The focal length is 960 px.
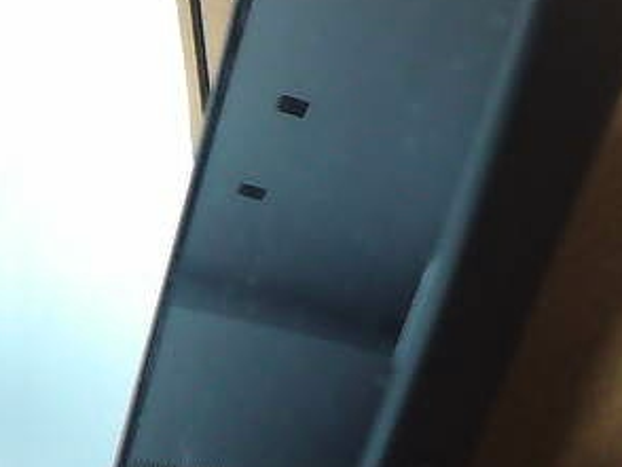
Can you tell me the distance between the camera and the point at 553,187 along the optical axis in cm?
6.9

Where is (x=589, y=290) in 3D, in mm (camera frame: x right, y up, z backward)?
(30, -6, -102)

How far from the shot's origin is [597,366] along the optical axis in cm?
10.0

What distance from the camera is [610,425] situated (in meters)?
0.098

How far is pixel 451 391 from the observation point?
7.4cm

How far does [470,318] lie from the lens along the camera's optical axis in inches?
2.80

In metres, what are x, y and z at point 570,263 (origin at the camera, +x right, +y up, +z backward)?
(0.029, -0.003, -0.105)

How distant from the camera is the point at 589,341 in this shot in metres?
0.101

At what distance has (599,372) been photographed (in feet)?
0.327

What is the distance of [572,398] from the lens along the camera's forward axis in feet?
0.336

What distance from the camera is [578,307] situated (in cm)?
10.4
